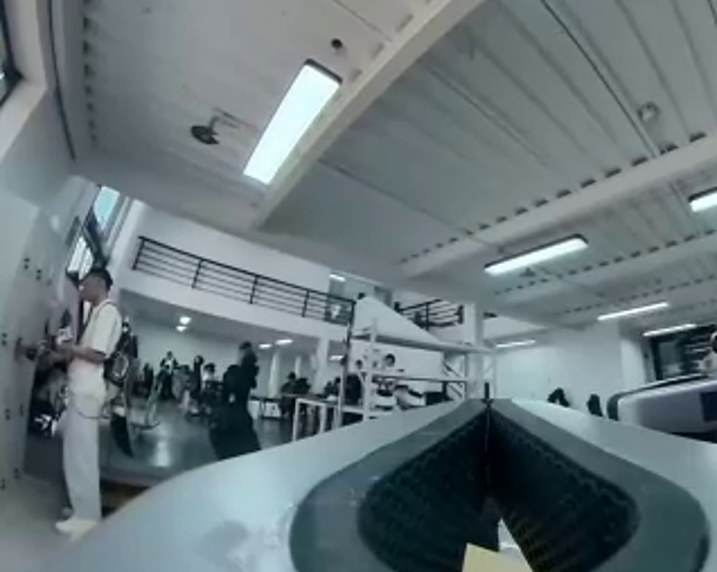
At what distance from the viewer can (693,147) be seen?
59.30 inches

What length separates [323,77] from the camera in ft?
4.854

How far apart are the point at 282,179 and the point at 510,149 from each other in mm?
1795

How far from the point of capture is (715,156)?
136.6 centimetres

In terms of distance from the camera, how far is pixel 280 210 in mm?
3691

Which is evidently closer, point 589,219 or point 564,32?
point 564,32

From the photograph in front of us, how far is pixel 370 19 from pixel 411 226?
2.270 meters

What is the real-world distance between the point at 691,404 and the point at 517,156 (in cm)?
250.3

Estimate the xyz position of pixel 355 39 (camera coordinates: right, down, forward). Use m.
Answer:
(-0.099, -1.302, 1.592)

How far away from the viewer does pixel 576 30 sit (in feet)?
3.859

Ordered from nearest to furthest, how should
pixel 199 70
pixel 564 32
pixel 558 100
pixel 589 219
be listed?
1. pixel 564 32
2. pixel 558 100
3. pixel 199 70
4. pixel 589 219

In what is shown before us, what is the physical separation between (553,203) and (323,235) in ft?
8.541

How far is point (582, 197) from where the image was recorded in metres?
2.357

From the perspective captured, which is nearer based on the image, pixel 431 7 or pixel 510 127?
pixel 431 7

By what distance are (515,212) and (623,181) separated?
1076 mm

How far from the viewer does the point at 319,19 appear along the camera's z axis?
1517 millimetres

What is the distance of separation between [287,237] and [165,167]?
146.0 cm

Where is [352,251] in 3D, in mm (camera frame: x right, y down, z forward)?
(-78, -434, 4372)

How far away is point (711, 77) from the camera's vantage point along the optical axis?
1.031 metres

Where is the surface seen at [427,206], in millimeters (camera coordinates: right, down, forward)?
(623, -751, 3109)

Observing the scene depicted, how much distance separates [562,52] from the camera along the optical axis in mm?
1325

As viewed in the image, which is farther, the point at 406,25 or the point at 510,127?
the point at 510,127

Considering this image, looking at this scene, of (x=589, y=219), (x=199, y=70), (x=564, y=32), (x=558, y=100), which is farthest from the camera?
(x=589, y=219)
